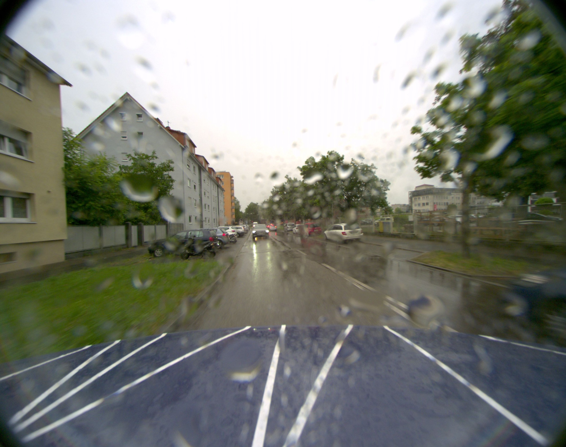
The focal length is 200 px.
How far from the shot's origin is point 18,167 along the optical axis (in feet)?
26.4

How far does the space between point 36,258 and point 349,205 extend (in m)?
29.7

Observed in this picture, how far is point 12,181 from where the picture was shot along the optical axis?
782 centimetres

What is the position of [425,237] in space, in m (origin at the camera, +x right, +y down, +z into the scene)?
(9.33, 0.79, 13.16)

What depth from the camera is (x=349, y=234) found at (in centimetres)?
1433

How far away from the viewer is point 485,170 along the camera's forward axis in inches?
251

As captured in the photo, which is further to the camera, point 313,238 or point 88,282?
point 313,238

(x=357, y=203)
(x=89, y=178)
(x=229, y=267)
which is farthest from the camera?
(x=357, y=203)

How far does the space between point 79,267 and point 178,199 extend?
770 inches

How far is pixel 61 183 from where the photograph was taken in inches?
387

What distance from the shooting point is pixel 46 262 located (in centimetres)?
907

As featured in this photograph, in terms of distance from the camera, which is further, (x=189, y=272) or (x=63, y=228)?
(x=63, y=228)

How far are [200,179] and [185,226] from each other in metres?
13.1

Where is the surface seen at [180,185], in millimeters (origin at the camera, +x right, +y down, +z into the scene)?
(-13916, -5367, 26770)

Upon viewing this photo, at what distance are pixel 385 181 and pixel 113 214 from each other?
32.6 meters

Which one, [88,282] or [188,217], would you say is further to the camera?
[188,217]

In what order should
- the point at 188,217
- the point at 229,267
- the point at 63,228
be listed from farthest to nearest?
the point at 188,217
the point at 63,228
the point at 229,267

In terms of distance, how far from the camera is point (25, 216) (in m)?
8.51

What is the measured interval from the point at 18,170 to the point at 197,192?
84.0ft

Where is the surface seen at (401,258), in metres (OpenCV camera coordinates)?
(5.31, 1.47, 8.95)

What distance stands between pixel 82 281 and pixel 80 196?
8.96 metres

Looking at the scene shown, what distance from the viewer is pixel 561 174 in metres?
9.02

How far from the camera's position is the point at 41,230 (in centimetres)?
884
